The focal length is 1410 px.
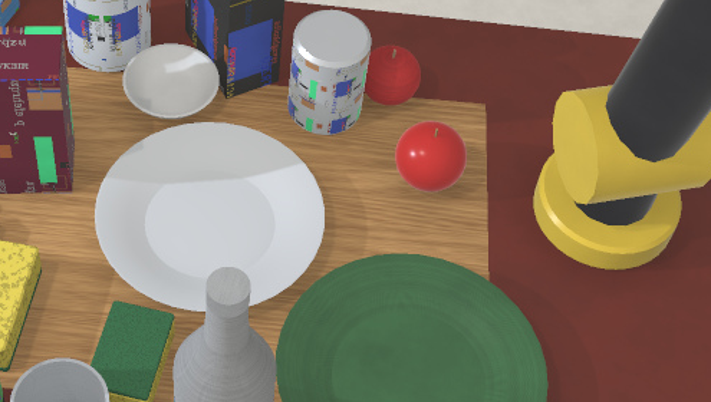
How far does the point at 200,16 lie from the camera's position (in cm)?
140.1

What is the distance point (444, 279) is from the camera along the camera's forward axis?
129.9 cm

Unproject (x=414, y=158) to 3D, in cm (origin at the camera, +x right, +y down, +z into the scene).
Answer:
(5.5, -4.0, 133.2)

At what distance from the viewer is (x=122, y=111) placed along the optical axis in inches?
55.04

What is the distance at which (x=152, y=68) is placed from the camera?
4.667ft

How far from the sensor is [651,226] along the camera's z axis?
52.55 inches

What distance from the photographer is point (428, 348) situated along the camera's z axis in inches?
50.05

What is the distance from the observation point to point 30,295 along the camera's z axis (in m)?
1.253

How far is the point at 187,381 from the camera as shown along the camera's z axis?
1.012 meters

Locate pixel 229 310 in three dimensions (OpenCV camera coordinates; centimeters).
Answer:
(-8.4, 7.3, 94.0)

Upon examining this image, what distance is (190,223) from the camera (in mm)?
1324
